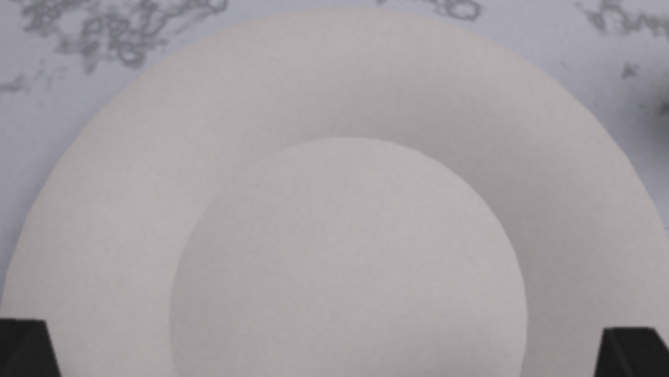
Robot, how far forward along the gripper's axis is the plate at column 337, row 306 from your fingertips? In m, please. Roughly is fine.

0.03 m.

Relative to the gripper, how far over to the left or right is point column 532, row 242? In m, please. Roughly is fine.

0.05 m to the right.

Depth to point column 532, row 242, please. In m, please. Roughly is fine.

0.16 m.

